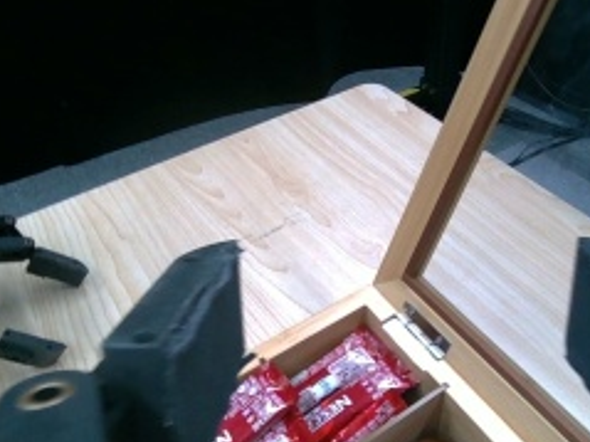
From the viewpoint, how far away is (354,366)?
0.990 ft

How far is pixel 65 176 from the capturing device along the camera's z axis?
1547 mm

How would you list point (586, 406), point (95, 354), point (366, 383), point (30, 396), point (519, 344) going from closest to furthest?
point (30, 396) → point (586, 406) → point (519, 344) → point (366, 383) → point (95, 354)

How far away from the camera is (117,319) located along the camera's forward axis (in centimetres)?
42.2

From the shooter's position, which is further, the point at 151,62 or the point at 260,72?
the point at 260,72

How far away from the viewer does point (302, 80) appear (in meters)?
1.537

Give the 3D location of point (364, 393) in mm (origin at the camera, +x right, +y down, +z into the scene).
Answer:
(38, 93, 284)

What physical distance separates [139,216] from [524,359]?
0.366 meters

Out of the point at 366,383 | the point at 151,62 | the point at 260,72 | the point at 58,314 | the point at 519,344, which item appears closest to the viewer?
the point at 519,344

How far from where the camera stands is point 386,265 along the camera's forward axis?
1.027 feet

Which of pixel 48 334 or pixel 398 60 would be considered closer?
pixel 48 334

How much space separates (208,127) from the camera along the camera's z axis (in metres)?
1.587

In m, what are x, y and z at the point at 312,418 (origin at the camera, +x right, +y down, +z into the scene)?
(0.010, 0.105, 0.282)

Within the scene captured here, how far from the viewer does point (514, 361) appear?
25.7cm

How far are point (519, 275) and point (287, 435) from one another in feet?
0.521

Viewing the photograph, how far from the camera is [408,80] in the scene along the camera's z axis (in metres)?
1.657

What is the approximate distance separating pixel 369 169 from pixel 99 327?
27.5 cm

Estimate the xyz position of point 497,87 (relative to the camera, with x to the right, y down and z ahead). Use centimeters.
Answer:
(9.7, -6.4, 24.9)

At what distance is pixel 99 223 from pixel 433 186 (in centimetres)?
33.6

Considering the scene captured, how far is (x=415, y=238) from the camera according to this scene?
0.294 metres

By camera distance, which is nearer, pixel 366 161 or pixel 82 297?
pixel 82 297

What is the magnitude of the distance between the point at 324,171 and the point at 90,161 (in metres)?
1.184

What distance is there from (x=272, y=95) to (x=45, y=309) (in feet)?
3.871
